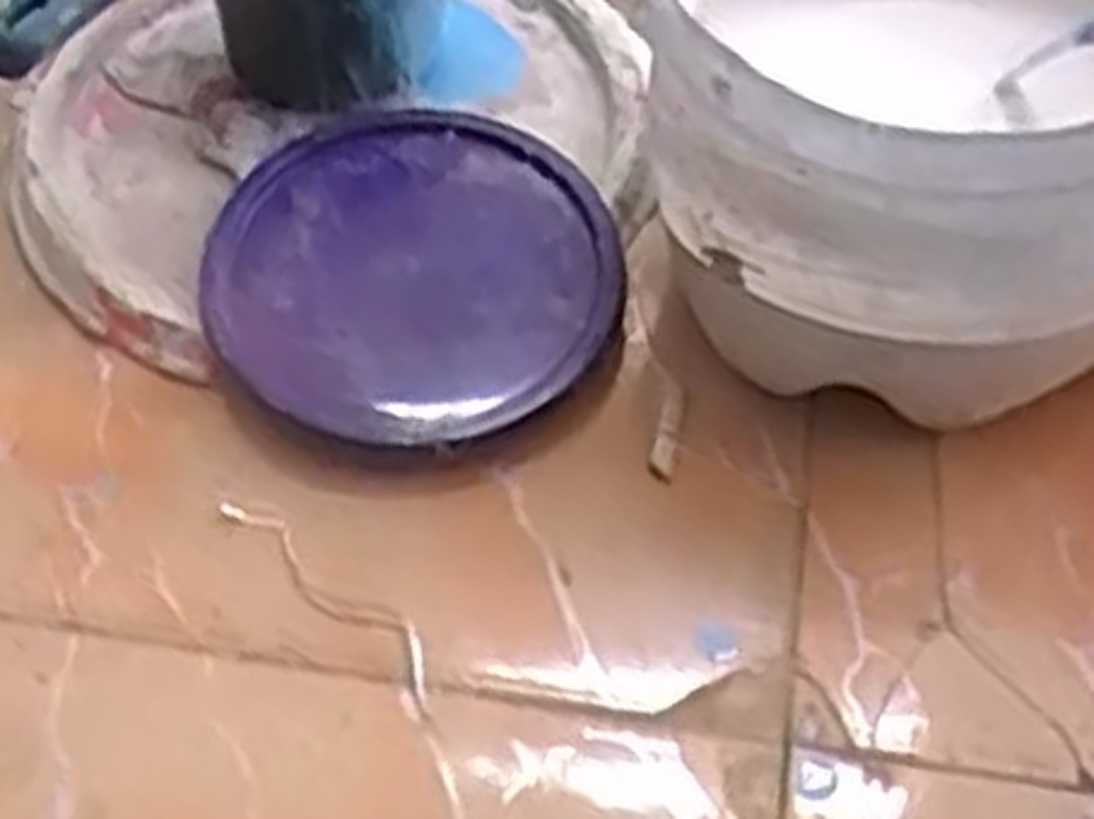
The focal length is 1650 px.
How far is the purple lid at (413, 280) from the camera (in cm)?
73.4
